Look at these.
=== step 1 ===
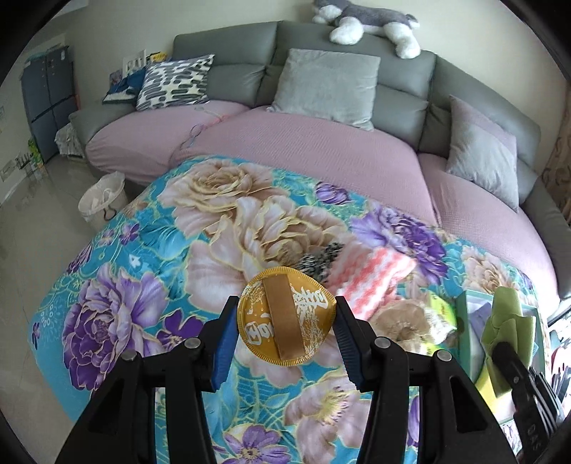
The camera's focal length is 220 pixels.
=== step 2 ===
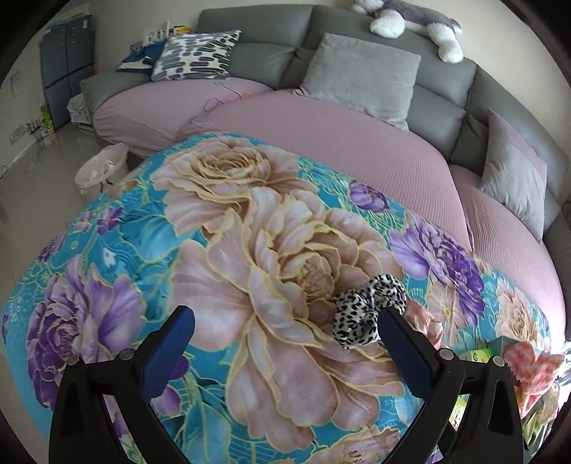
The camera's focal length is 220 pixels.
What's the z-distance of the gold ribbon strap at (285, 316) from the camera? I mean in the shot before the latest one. 3.9 inches.
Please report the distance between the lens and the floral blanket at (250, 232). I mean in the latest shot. 9.3 inches.
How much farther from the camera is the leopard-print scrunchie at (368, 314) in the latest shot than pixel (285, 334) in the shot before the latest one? 2.4 inches.
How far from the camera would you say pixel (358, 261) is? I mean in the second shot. 9.4 inches.
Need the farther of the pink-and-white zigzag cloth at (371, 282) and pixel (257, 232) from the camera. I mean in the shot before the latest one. Pixel (257, 232).
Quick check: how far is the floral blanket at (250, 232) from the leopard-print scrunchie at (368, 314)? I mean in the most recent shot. 5.7 inches.
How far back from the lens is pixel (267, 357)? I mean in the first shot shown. 3.8 inches.
